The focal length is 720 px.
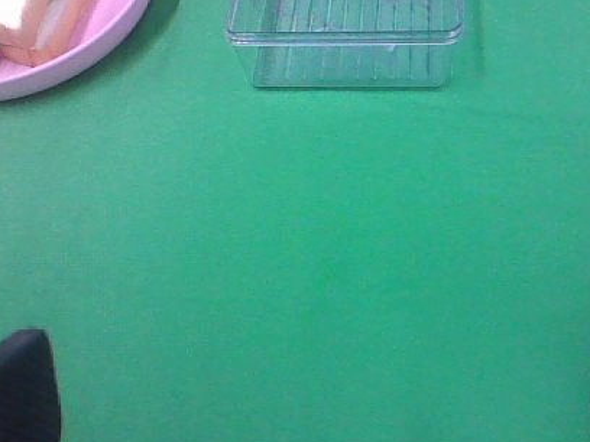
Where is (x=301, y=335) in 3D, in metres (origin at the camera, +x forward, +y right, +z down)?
(0.348, 0.003, 0.055)

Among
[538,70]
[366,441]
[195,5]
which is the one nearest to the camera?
[366,441]

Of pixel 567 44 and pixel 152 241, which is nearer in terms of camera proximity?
pixel 152 241

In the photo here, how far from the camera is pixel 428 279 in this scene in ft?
1.16

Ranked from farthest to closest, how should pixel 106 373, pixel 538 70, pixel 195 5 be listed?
1. pixel 195 5
2. pixel 538 70
3. pixel 106 373

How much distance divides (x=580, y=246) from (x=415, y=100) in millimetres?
123

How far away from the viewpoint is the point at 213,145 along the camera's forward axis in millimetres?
414

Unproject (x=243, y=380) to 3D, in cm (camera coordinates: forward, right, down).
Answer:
(34.0, -2.4, 7.4)

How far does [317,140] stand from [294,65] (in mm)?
46

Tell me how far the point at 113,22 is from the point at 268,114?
113 mm

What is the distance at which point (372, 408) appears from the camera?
1.071 ft

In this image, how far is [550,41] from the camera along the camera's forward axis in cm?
42.2

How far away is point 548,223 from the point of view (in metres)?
0.36

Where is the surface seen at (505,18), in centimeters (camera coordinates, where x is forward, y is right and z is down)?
(43.6, 12.9, -12.5)

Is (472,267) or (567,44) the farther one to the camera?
(567,44)

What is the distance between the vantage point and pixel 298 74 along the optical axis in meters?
0.42

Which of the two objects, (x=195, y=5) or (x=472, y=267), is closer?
(x=472, y=267)

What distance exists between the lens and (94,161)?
1.372 feet

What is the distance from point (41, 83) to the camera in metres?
0.43

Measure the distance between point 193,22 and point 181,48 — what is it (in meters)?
0.02

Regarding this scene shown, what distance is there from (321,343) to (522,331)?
3.66 inches

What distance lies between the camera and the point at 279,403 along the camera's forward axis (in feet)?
1.09

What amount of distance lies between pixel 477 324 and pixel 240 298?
115 mm
